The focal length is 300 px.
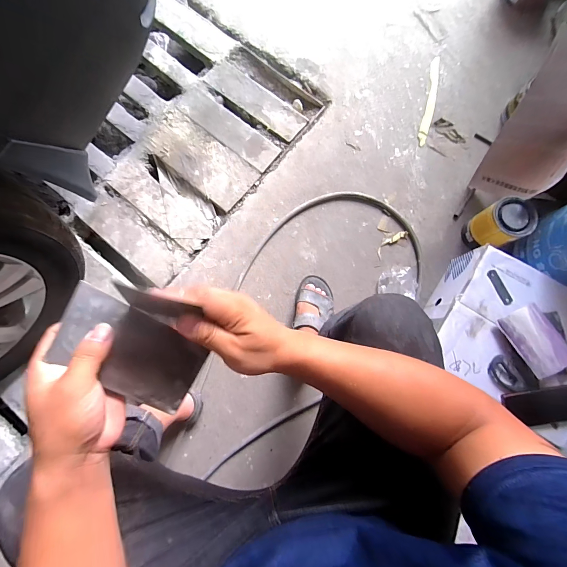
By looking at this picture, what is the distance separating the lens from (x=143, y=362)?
29.6 centimetres

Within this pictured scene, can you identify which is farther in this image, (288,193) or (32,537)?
(288,193)

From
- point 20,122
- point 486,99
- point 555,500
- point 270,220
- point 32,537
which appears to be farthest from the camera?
point 486,99

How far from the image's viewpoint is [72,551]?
23.9 cm

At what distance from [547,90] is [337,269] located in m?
0.69

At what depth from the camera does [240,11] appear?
1.07 metres

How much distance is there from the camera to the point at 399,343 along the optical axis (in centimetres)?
36.7

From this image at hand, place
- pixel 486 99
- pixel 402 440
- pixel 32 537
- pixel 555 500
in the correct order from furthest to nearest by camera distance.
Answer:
pixel 486 99 > pixel 402 440 > pixel 32 537 > pixel 555 500

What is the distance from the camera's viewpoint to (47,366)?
0.847 feet

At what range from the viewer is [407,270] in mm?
823

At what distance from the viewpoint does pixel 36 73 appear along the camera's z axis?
440mm

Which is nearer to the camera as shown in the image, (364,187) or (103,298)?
(103,298)

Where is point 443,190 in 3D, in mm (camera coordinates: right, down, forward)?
(508, -296, 958)

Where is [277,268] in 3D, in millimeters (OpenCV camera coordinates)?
(-18, -44, 889)

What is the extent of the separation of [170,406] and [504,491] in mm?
291

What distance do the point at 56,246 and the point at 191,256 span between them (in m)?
0.34

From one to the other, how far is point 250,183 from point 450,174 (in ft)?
2.09

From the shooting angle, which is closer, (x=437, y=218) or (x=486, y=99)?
(x=437, y=218)

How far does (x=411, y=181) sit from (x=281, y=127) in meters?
0.45

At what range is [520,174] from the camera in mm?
866

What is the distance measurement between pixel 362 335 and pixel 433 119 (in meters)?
0.96

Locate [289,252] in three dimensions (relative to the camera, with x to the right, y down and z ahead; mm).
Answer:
(19, -93, 899)

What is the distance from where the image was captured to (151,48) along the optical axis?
1.03 m
